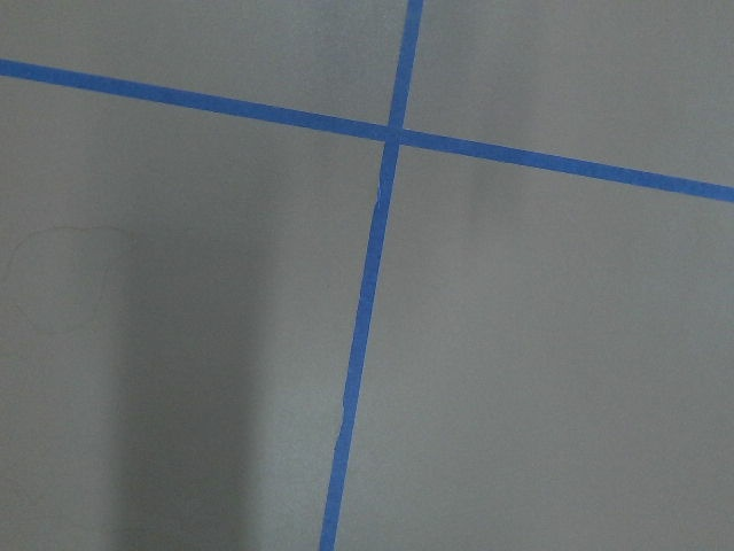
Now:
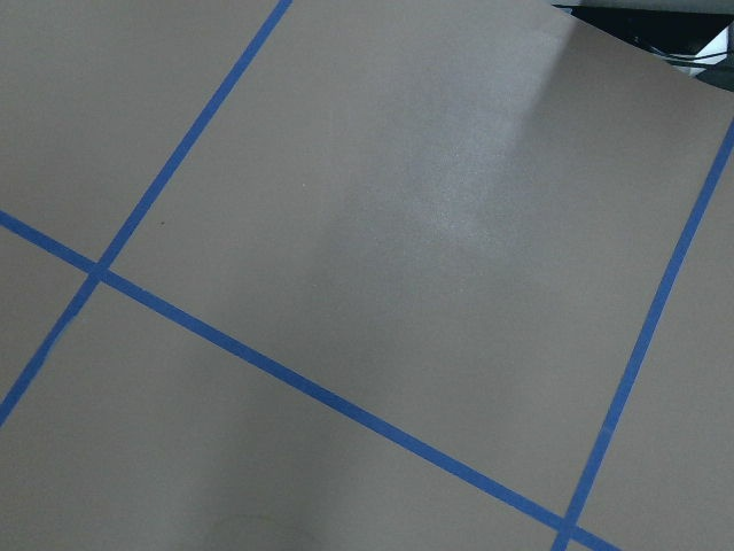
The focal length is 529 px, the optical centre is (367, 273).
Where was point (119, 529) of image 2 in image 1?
out of view
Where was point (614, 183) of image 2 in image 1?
out of view
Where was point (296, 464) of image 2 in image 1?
[74, 163]
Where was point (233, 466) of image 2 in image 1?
[6, 188]
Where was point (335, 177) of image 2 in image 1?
out of view
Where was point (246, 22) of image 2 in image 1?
out of view
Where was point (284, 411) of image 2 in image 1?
[38, 111]
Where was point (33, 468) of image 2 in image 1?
out of view
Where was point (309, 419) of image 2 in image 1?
[69, 111]
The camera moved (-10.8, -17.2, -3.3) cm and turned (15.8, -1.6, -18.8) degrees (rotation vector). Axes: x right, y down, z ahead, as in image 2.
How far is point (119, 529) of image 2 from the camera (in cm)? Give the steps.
In image 1: out of view, so can't triangulate
Depth by eye ~ 37.3 cm
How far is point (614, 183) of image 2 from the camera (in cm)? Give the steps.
In image 1: out of view, so can't triangulate
Depth by eye ~ 45.2 cm
